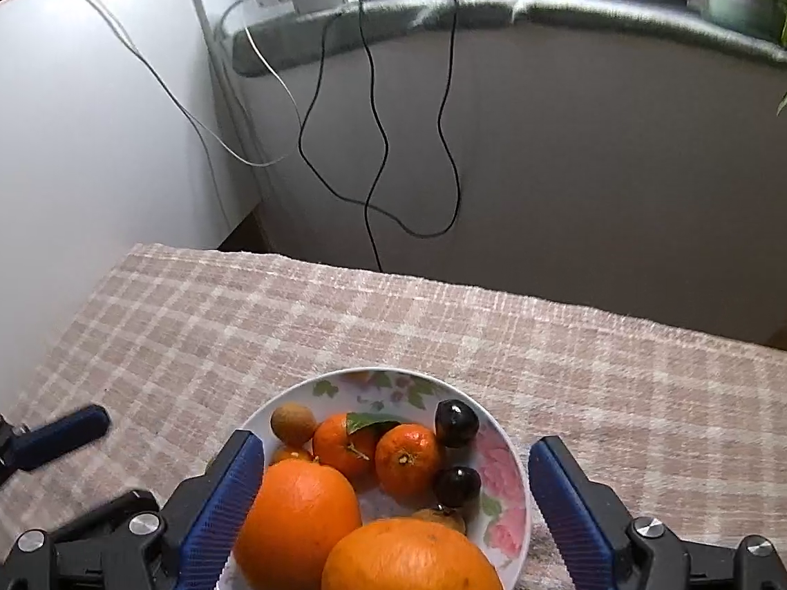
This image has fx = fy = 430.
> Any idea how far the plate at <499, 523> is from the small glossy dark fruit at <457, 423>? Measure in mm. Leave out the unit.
57
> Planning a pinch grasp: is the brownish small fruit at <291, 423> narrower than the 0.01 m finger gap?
no
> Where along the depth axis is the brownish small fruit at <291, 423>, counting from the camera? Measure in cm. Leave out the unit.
23.2
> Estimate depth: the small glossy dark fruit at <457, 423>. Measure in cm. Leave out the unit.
21.4
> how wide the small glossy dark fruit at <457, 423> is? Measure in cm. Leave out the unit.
2.3
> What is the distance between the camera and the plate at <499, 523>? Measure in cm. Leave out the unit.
19.5
